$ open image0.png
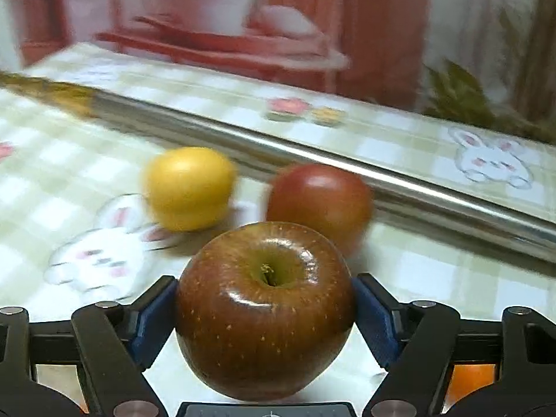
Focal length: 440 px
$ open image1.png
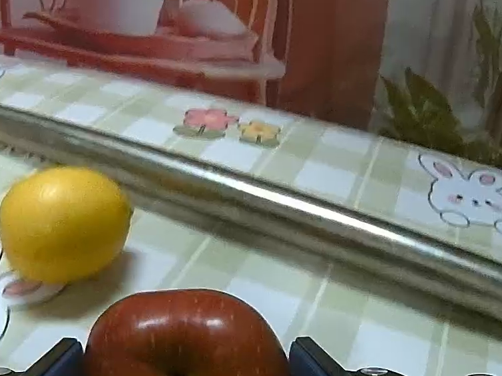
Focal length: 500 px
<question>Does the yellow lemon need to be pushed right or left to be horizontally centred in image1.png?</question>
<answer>right</answer>
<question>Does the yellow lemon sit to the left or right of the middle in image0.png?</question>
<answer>left</answer>
